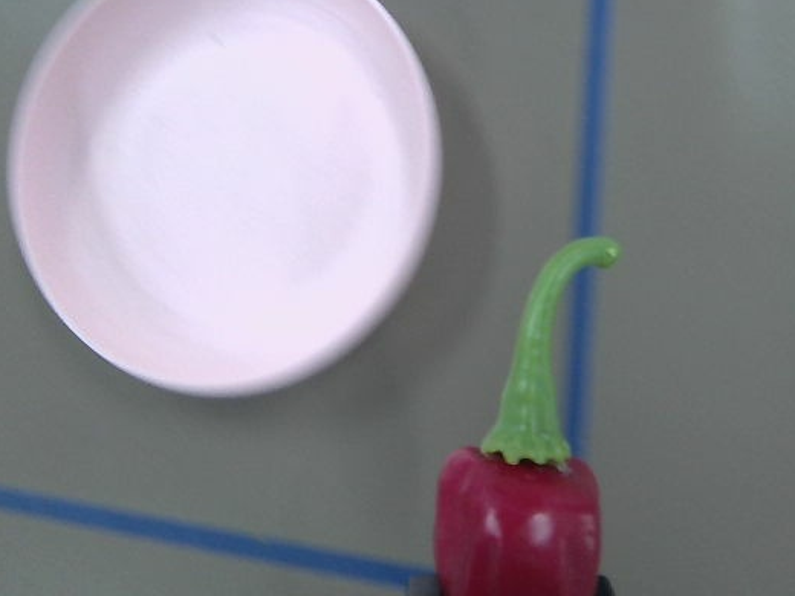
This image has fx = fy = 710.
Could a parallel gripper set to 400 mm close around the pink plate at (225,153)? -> yes
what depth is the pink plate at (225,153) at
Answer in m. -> approximately 0.341 m
